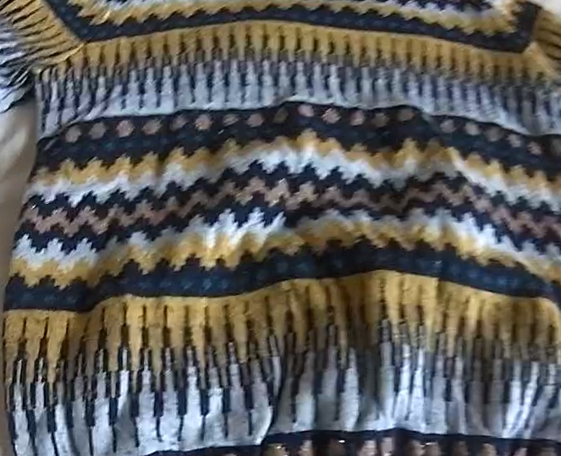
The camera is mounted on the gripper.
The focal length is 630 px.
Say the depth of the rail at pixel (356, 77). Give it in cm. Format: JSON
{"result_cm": null}

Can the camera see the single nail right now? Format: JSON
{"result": false}

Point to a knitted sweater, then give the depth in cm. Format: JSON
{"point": [312, 227], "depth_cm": 38.0}

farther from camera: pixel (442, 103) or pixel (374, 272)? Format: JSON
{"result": "pixel (442, 103)"}

